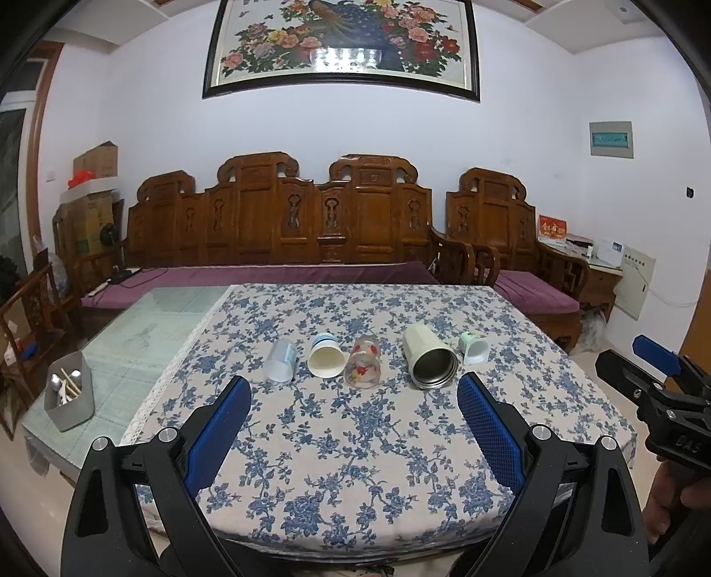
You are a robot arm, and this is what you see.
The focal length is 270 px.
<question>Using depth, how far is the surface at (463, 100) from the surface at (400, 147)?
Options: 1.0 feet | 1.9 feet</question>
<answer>1.9 feet</answer>
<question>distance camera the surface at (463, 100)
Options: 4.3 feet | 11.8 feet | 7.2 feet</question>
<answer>4.3 feet</answer>
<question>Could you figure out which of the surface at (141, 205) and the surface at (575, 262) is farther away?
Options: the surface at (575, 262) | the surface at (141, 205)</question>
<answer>the surface at (141, 205)</answer>
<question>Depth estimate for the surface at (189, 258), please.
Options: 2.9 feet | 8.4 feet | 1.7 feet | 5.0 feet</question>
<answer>5.0 feet</answer>
